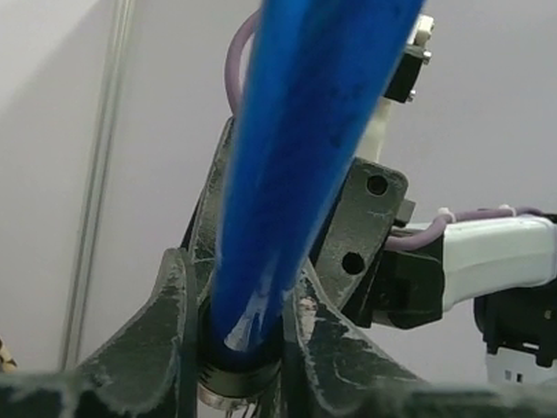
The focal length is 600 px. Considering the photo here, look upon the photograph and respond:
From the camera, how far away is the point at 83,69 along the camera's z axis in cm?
106.8

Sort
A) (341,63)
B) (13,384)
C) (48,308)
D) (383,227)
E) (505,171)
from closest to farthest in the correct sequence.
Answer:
(13,384) → (341,63) → (383,227) → (505,171) → (48,308)

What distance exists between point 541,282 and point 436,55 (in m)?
0.500

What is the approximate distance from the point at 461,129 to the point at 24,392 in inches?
35.60

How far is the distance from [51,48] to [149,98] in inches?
7.72

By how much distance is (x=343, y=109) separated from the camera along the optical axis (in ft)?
0.233

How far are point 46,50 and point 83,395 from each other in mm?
1060

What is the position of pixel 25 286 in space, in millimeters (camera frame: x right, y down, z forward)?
(-431, 131, 996)

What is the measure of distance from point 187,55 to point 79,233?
1.275 ft

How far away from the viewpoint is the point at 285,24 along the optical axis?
0.208 ft

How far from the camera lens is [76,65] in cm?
105.2

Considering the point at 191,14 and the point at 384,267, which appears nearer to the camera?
the point at 384,267

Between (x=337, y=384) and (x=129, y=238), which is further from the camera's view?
(x=129, y=238)

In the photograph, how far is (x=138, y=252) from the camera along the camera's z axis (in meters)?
1.083

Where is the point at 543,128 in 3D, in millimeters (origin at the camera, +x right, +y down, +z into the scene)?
(371, -114, 844)

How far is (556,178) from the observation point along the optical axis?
0.833m

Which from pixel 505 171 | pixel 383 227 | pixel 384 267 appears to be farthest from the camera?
pixel 505 171

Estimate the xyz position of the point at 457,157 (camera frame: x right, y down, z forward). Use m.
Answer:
(0.262, -0.077, 0.883)

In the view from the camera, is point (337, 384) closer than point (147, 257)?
Yes

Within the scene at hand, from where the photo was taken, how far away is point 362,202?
8.78 inches

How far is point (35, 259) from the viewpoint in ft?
3.320

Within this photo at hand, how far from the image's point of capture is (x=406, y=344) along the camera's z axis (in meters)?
0.903

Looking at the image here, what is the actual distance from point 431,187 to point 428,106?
0.124 m
